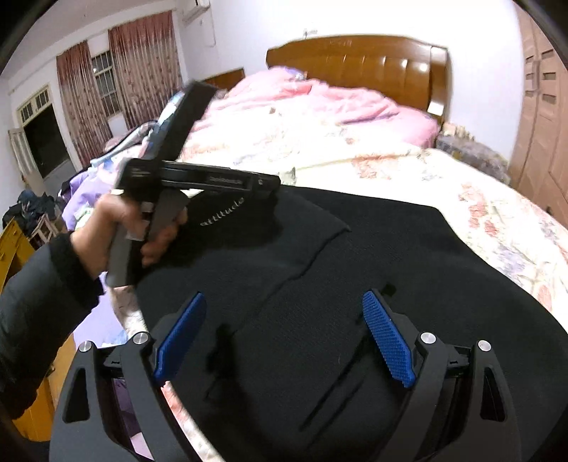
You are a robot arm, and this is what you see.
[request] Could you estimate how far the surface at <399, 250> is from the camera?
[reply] 18.4cm.
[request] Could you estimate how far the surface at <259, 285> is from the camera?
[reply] 16.3cm.
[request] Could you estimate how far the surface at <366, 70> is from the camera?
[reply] 121.4cm.
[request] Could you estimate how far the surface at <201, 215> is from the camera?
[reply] 24.0cm.
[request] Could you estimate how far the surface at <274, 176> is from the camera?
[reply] 21.3cm.
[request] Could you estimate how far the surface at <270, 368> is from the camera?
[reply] 12.2cm.
